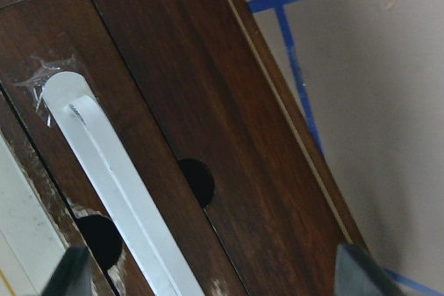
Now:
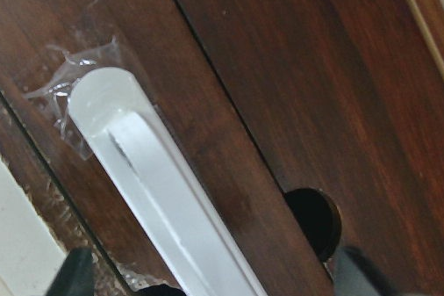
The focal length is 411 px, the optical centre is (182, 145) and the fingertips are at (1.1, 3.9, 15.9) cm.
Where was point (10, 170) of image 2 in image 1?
[1, 130]
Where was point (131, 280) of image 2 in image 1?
[75, 210]
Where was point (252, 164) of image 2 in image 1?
[157, 140]
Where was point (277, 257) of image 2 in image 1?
[173, 202]
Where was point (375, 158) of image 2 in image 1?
[234, 143]
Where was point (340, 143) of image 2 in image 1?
[213, 132]
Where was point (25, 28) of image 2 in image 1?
[18, 44]
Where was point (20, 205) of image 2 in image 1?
[4, 155]
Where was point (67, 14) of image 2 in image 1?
[44, 39]
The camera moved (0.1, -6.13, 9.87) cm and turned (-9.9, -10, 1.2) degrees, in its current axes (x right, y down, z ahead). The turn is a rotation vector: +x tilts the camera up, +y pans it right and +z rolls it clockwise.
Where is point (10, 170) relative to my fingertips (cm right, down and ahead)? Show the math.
In image 1: (1, 130)
Lens distortion: small
Corrected for the turn = (1, 130) rotated by (9.9, 10, -1.2) degrees = (78, 64)
Disparity in y = 64 − 170 = -106 px
Pixels from centre = 64 − 145 = -81 px
Depth = (focal length × move down − pixels from centre × move ahead) / disparity = (411 × (-6.13) − (-81) × 9.87) / (-106) = (-2519.43 − (-799.47)) / (-106) = -1719.96 / (-106) = 16.2 cm
Right of the camera = (x − centre x) × depth / focal length = (10 − 182) × 16.2 / 411 = -6.8 cm
Down from the camera = (y − centre y) × depth / focal length = (170 − 145) × 16.2 / 411 = 1.0 cm
From the fingertips = (right, down, depth) − fingertips = (-6.8, 1.0, 16.2) − (1.1, 3.9, 15.9) = (-7.9, -2.9, 0.3) cm
Between the fingers? no
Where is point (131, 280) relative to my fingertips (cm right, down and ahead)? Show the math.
In image 1: (75, 210)
Lens distortion: small
Corrected for the turn = (75, 210) rotated by (9.9, 10, -1.2) degrees = (151, 139)
Disparity in y = 139 − 280 = -141 px
Pixels from centre = 139 − 145 = -6 px
Depth = (focal length × move down − pixels from centre × move ahead) / disparity = (411 × (-6.13) − (-6) × 9.87) / (-141) = (-2519.43 − (-59.22)) / (-141) = -2460.21 / (-141) = 17.4 cm
Right of the camera = (x − centre x) × depth / focal length = (131 − 182) × 17.4 / 411 = -2.2 cm
Down from the camera = (y − centre y) × depth / focal length = (280 − 145) × 17.4 / 411 = 5.7 cm
From the fingertips = (right, down, depth) − fingertips = (-2.2, 5.7, 17.4) − (1.1, 3.9, 15.9) = (-3.3, 1.8, 1.5) cm
Between the fingers? no
